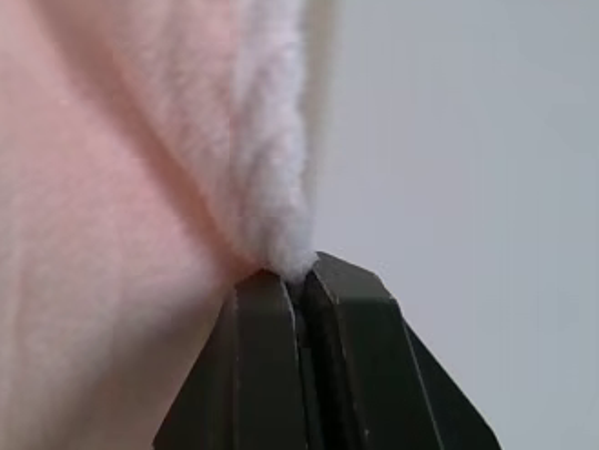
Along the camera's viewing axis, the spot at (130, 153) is 4 inches out.
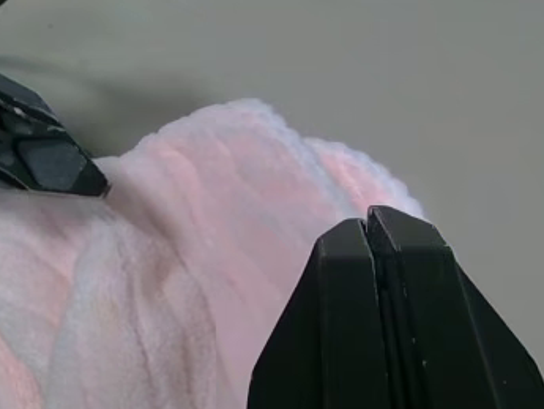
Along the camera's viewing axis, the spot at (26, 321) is 7 inches out.
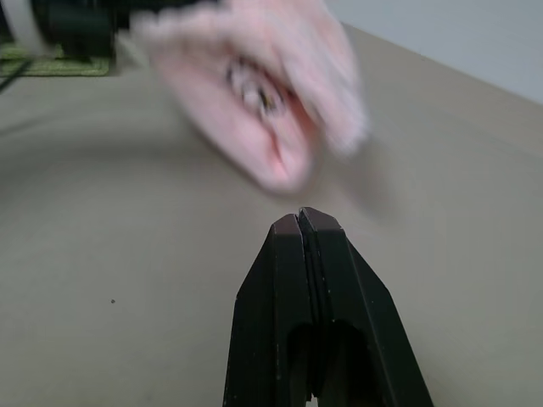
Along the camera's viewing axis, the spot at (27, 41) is 7 inches out.
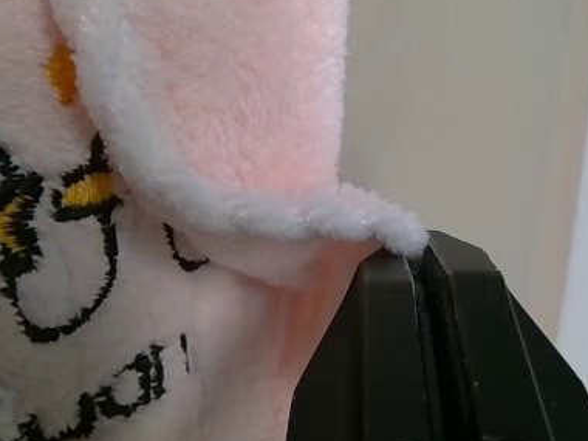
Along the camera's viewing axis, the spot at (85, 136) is 3 inches out.
